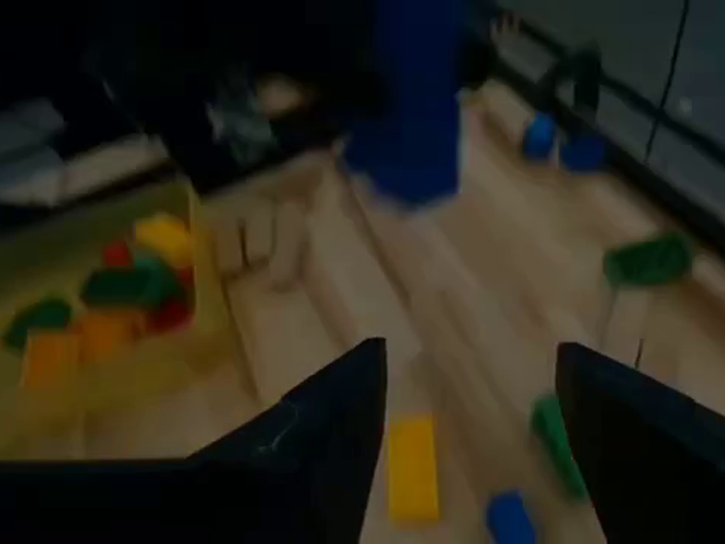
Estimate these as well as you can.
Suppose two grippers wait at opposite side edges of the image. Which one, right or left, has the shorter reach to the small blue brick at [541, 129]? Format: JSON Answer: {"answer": "right"}
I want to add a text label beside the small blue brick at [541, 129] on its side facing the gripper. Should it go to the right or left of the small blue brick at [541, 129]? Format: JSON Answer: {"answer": "left"}
